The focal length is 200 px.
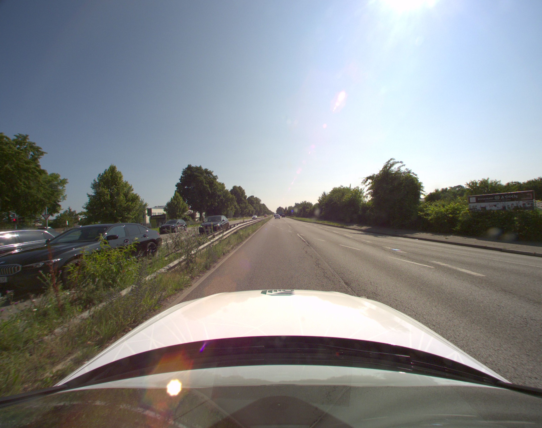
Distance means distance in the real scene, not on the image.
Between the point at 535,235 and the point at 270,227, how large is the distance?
19754 mm

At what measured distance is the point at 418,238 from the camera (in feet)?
43.9

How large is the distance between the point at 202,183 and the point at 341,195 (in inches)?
1495

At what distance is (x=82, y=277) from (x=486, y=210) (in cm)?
1889

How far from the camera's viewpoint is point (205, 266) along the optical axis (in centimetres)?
552

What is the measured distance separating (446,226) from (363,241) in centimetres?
816

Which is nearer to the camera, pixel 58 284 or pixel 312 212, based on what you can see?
pixel 58 284

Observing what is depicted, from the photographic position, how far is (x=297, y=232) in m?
16.8

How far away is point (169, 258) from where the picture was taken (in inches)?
232

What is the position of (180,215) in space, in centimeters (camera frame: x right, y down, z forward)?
(-2116, 62, 4568)

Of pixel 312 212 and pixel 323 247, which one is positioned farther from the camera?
pixel 312 212

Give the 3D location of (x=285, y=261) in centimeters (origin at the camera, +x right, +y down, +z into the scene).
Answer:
(34, 157, 663)

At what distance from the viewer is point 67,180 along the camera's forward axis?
207 ft

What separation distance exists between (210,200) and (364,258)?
56.0 meters

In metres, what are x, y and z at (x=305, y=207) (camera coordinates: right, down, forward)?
(10.98, -2.00, 73.38)

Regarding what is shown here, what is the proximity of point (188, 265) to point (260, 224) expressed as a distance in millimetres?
22024

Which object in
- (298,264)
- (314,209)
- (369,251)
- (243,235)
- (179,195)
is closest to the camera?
(298,264)

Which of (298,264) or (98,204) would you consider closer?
(298,264)

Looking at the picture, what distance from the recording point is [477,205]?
1330cm

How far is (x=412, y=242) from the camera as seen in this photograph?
11541mm

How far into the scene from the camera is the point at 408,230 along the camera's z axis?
17.0 meters

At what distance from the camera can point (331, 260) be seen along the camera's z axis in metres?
6.67

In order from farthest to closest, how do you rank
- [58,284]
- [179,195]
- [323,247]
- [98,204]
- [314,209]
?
1. [314,209]
2. [179,195]
3. [98,204]
4. [323,247]
5. [58,284]
